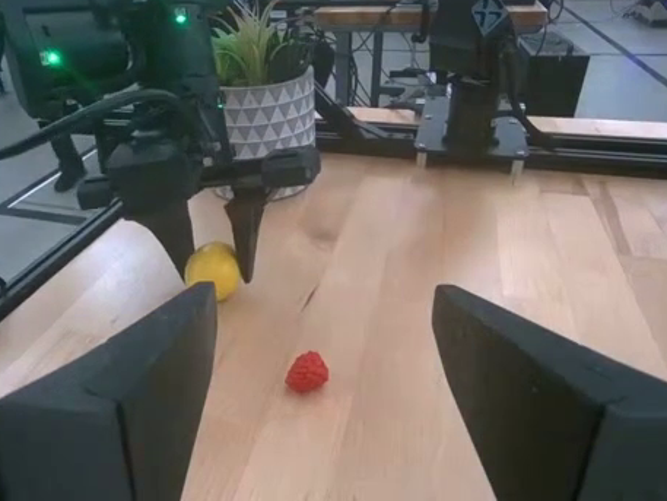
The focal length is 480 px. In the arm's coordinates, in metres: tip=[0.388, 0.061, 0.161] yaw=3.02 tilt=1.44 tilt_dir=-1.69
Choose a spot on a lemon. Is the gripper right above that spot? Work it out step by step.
Lemon: at (212, 266)
Going straight down, the gripper lands: below the picture
Offset right in the picture ≈ -0.070 m
Offset up in the picture ≈ 0.221 m
Picture right, in the arm's axes = (cos(yaw), sin(yaw)) = (cos(3.02), sin(3.02)) = (-0.993, 0.121)
Picture up, in the arm's axes = (-sin(yaw), cos(yaw)) = (-0.121, -0.993)
Move = offset right × picture right + offset up × picture up = -0.070 × (-0.993, 0.121) + 0.221 × (-0.121, -0.993) = (0.043, -0.228) m
New position = tip + move = (0.388, 0.061) + (0.043, -0.228) = (0.431, -0.167) m
Distance to move = √(0.043² + (-0.228)²) = 0.232 m
Lined up (within 0.02 m)? 0.232 ≥ 0.02, so no
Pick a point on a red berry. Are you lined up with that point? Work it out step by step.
Red berry: at (308, 374)
Going straight down, the gripper lands: below the picture
Offset right in the picture ≈ -0.001 m
Offset up in the picture ≈ 0.131 m
Picture right, in the arm's axes = (cos(yaw), sin(yaw)) = (cos(3.02), sin(3.02)) = (-0.993, 0.121)
Picture up, in the arm's axes = (-sin(yaw), cos(yaw)) = (-0.121, -0.993)
Move = offset right × picture right + offset up × picture up = -0.001 × (-0.993, 0.121) + 0.131 × (-0.121, -0.993) = (-0.015, -0.130) m
New position = tip + move = (0.388, 0.061) + (-0.015, -0.130) = (0.373, -0.069) m
Distance to move = √((-0.015)² + (-0.130)²) = 0.131 m
Lined up (within 0.02 m)? 0.131 ≥ 0.02, so no
